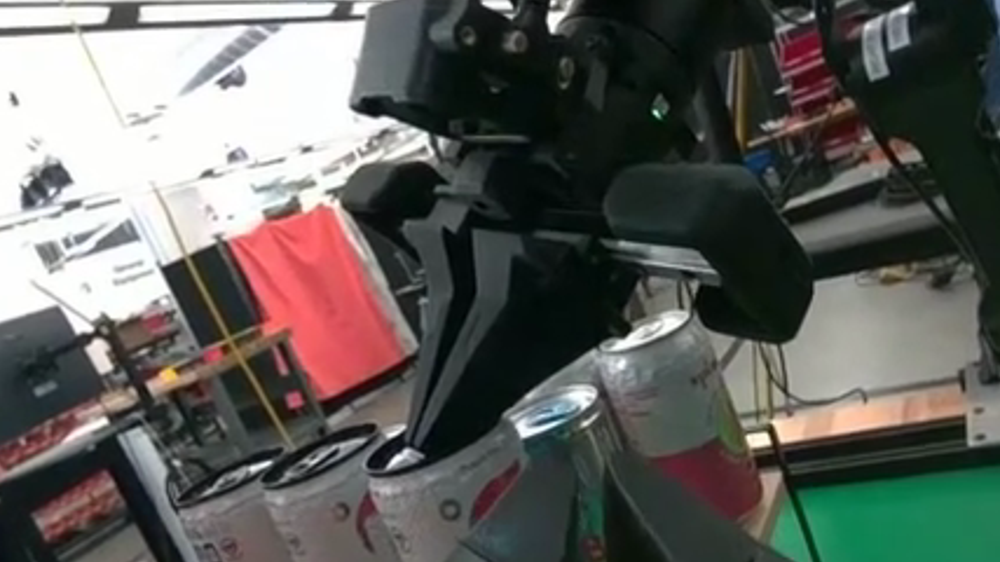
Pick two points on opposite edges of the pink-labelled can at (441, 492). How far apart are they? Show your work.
Real size ≈ 5.1 cm
Endpoints: (385, 519), (522, 454)
Size in the image = √((522 - 385)² + (519 - 454)²) = 152 px
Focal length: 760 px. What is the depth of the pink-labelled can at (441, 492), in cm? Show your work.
Depth = focal length × real size / size in the image = 760 × 5.1 / 152 = 25.5 cm
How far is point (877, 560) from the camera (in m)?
0.598
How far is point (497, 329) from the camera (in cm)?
23.9
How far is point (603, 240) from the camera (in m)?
0.237
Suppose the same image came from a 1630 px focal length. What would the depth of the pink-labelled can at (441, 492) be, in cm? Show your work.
Depth = focal length × real size / size in the image = 1630 × 5.1 / 152 = 54.7 cm
